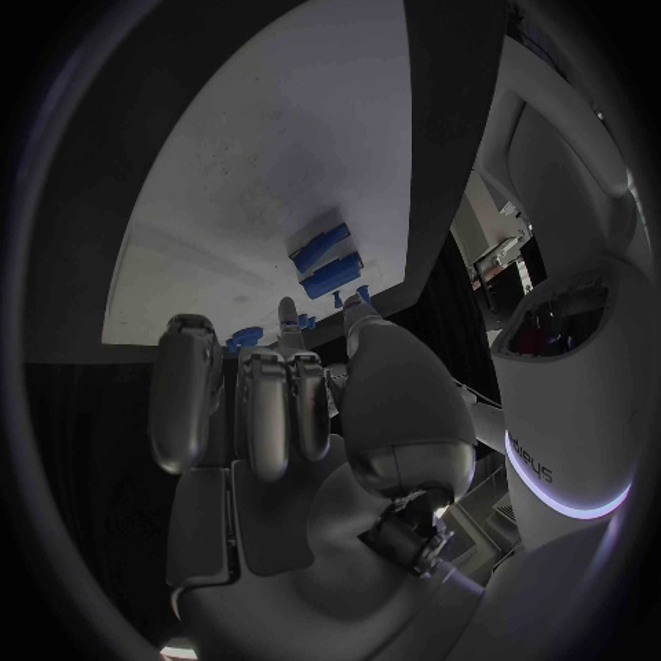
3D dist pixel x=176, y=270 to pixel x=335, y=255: 138 mm.
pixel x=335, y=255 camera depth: 173 mm.
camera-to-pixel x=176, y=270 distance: 109 mm.
